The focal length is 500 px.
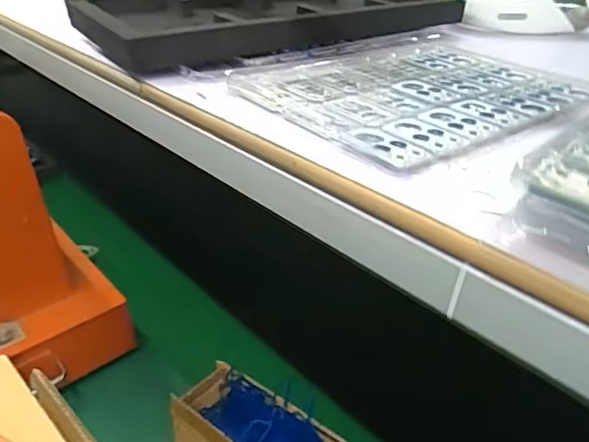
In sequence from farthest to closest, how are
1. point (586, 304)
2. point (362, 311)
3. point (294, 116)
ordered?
1. point (362, 311)
2. point (294, 116)
3. point (586, 304)

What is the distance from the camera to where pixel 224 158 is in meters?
0.44

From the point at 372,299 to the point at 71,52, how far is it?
34.31 inches

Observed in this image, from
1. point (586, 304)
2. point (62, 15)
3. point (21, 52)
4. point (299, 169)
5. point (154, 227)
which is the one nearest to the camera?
point (586, 304)

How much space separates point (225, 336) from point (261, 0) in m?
0.51

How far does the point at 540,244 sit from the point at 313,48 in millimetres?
399

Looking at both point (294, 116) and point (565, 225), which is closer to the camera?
point (565, 225)

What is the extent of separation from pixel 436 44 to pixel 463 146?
32.1 centimetres

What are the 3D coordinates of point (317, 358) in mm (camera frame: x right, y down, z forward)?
(60, 349, 1273)

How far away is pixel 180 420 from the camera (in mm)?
559

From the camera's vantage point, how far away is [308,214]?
390 mm

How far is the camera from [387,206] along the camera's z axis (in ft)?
1.03

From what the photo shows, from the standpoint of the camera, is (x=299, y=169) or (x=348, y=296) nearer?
(x=299, y=169)

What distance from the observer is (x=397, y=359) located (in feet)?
3.76

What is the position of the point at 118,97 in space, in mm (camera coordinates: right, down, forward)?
(-186, -131, 549)

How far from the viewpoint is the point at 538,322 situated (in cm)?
25.9

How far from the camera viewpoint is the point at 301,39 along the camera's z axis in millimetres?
576

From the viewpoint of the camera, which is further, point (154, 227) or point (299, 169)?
point (154, 227)

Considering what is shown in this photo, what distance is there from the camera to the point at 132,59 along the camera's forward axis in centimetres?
51.5

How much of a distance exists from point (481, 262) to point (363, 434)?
0.47 m

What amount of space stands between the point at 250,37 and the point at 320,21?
0.10 m

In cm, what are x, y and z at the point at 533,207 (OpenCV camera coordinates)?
(12.7, -0.7, 25.8)

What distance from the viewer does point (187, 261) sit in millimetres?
1450
